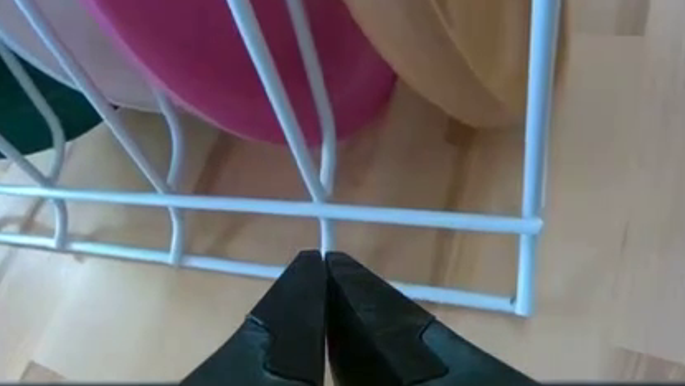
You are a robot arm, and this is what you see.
(1) Is the spot at column 179, row 279 or is the spot at column 611, row 320 the farther one from the camera?
(A) the spot at column 611, row 320
(B) the spot at column 179, row 279
Solution: B
(2) I need to know which of the spot at column 248, row 365 and the spot at column 193, row 18 is farther from the camera.
(A) the spot at column 248, row 365
(B) the spot at column 193, row 18
Solution: B
(3) Checking: how far is the spot at column 633, row 241 from my camera right now?
(A) 7.8 inches
(B) 3.9 inches
Solution: A
(4) Is the spot at column 60, row 371 more than 20 inches from where the picture was taken?
(A) Yes
(B) No
Solution: B
